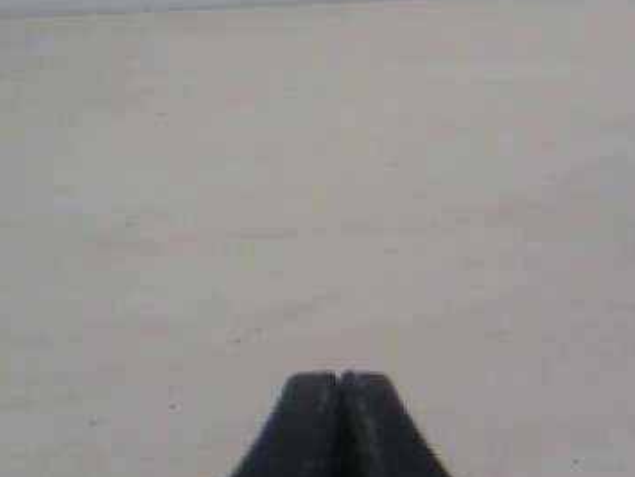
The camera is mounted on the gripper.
range to pixel (x=149, y=81): 0.57 metres
far object pixel (x=463, y=133) vs pixel (x=174, y=397): pixel (x=463, y=133)
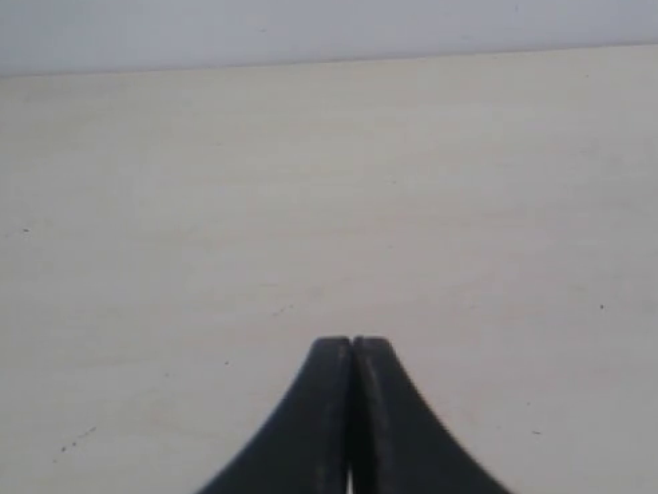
range to pixel (x=218, y=212): 0.46 metres
far object pixel (x=408, y=58) vs pixel (x=40, y=299): pixel (x=408, y=58)
